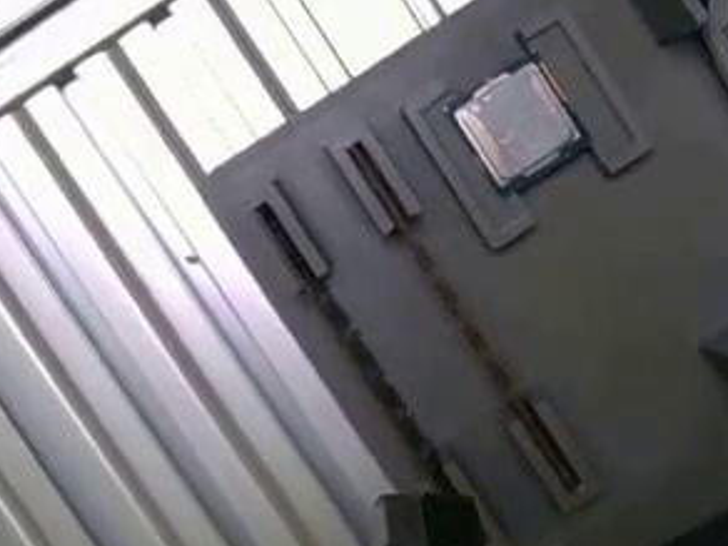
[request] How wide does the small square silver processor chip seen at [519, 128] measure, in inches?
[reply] 1.3 inches
